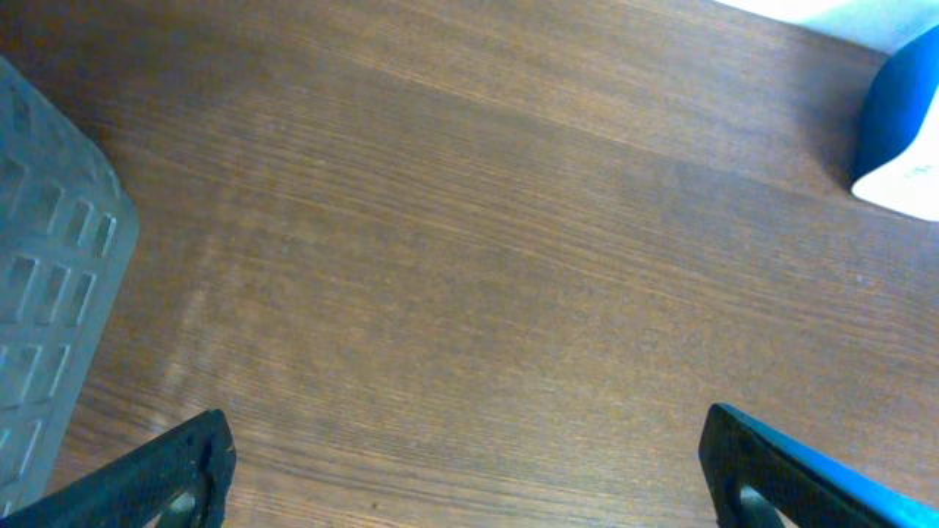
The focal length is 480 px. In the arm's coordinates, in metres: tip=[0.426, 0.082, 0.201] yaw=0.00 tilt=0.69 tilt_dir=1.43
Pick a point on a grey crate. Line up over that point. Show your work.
Grey crate: at (66, 210)
Spot straight below the gripper: (431, 392)
Error right in the picture ≈ -0.169 m
Error up in the picture ≈ 0.082 m
Picture right, in the arm's axes = (cos(yaw), sin(yaw)) = (cos(0.00), sin(0.00)) = (1.000, 0.000)
Picture up, in the arm's axes = (-sin(yaw), cos(yaw)) = (0.000, 1.000)
Move = error right × picture right + error up × picture up = -0.169 × (1.000, 0.000) + 0.082 × (0.000, 1.000) = (-0.169, 0.082) m
Target = tip + move = (0.426, 0.082) + (-0.169, 0.082) = (0.257, 0.164) m
Distance to move = √((-0.169)² + 0.082²) = 0.188 m
Lined up already (within 0.02 m)? 0.188 ≥ 0.02, so no
